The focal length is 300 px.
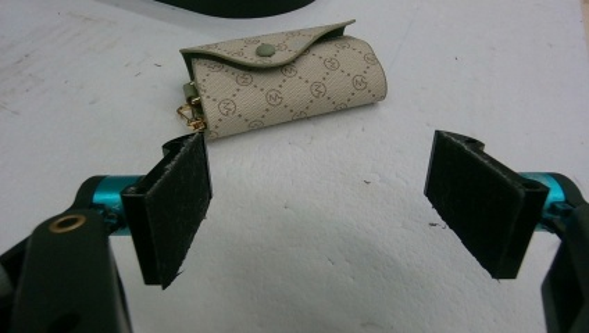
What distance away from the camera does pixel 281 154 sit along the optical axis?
156 mm

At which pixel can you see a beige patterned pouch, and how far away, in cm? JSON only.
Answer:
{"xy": [284, 83], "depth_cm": 15.6}

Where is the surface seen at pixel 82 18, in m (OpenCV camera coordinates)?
(-0.170, -0.119, 0.241)

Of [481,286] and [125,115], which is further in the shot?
[125,115]

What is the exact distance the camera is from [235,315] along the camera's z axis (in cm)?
11.0

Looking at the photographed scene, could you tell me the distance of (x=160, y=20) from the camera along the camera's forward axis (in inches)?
9.43

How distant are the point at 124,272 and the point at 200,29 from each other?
0.604ft

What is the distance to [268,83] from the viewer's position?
15.4 centimetres

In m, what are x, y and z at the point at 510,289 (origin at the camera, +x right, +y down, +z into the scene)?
(0.084, 0.048, 0.116)

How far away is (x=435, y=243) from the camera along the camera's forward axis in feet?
0.417

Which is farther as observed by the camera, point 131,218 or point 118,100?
point 118,100

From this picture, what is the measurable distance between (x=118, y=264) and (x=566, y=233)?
0.142m

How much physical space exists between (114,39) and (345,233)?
21.8cm

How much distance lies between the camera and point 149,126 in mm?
168

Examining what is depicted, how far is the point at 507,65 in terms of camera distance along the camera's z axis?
20.4 centimetres

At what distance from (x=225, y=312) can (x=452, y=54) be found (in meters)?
0.216

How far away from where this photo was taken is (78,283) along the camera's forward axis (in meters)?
0.049

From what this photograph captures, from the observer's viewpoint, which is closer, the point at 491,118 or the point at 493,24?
the point at 491,118
